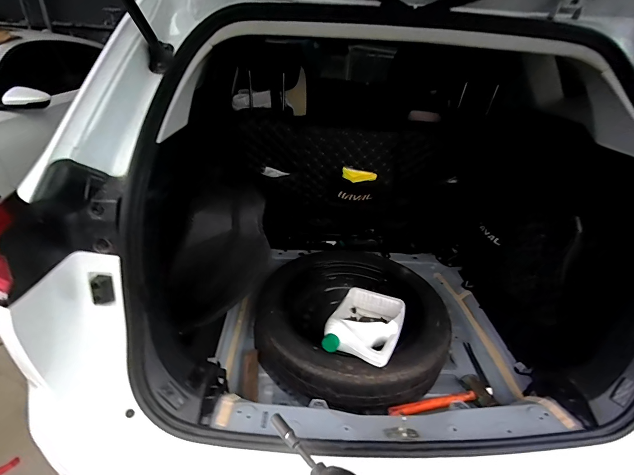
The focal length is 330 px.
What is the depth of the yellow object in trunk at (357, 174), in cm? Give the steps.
Endpoints: (342, 172), (376, 179)
Real size ≈ 13.0 cm
Apparent size = sqrt((376 - 342)^2 + (179 - 172)^2) = 35 px
Distance from the camera = focal length * real size / apparent size = 330 * 13.0 / 35 = 122.6 cm
